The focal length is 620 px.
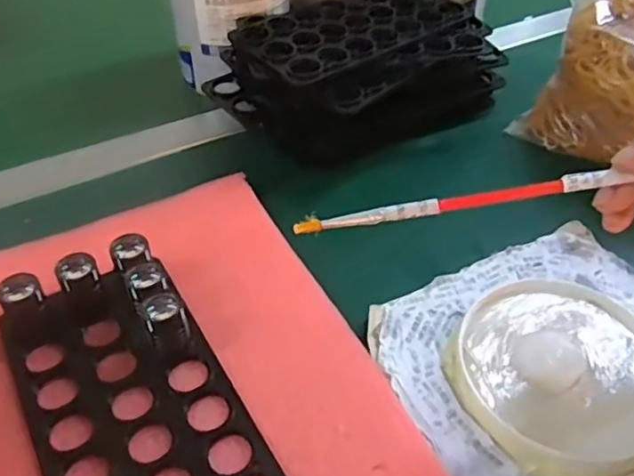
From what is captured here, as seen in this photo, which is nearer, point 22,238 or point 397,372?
point 397,372

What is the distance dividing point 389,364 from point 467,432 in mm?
58

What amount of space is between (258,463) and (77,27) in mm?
669

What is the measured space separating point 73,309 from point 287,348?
5.05 inches

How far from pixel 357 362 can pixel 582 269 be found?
0.581 ft

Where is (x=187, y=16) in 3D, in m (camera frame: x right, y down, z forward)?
(-0.112, -0.192, 0.531)

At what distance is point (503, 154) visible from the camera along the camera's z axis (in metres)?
0.52

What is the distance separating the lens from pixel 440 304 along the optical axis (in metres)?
0.40

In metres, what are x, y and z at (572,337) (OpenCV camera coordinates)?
(0.151, 0.059, 0.362)

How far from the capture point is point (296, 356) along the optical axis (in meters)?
0.36

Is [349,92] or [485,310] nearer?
[485,310]

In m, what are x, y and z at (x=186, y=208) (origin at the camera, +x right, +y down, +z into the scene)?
(-0.095, -0.022, 0.451)

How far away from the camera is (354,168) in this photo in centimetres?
48.8

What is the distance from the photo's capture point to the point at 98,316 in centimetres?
37.3

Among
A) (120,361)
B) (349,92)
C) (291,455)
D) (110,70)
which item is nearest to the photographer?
(291,455)

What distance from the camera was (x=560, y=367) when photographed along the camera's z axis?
0.34 m

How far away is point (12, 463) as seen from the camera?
1.025 feet

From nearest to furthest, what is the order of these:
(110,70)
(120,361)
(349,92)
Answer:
(120,361)
(349,92)
(110,70)

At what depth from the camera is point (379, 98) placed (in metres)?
0.47

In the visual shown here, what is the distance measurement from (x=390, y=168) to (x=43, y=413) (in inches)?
11.58

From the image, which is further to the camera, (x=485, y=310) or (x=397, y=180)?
(x=397, y=180)

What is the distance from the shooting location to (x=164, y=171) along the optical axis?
0.49 meters

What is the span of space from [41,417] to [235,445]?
0.338 ft
